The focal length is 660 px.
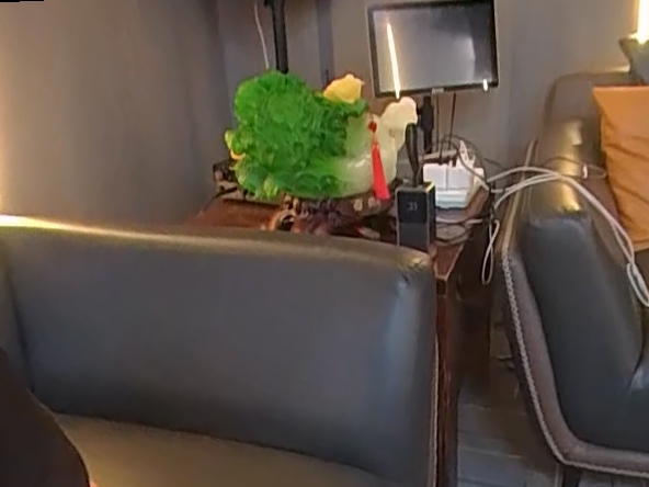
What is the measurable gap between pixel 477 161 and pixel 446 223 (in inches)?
5.07

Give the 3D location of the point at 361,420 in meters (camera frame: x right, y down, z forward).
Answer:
(0.051, 0.245, 0.906)

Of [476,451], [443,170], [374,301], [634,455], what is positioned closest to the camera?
[374,301]

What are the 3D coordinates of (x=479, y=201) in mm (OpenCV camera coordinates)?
(291, -79, 1228)

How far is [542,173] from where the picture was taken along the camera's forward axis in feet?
3.61

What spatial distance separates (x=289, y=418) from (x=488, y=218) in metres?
0.51

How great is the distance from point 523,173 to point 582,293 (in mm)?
225

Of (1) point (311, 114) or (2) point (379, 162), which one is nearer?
(1) point (311, 114)

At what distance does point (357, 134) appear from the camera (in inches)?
42.98

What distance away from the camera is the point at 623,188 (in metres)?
1.37

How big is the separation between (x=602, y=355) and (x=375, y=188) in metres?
0.47

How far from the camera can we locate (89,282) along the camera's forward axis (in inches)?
40.97

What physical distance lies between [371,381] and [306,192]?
1.180 feet

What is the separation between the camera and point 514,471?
1320mm

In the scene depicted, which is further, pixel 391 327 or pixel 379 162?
pixel 379 162

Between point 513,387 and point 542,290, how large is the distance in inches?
27.10

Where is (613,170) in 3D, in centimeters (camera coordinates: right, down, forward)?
(57.1, -14.4, 129.6)

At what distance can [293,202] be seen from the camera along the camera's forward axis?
111.9 cm

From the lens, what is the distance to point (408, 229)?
103.2 centimetres

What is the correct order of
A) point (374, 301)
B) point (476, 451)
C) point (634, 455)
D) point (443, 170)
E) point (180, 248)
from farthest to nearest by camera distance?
point (476, 451) > point (443, 170) > point (634, 455) > point (180, 248) > point (374, 301)

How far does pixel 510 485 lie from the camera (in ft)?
4.26

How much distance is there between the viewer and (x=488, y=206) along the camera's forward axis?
48.46 inches

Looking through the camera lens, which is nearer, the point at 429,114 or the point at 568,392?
the point at 568,392
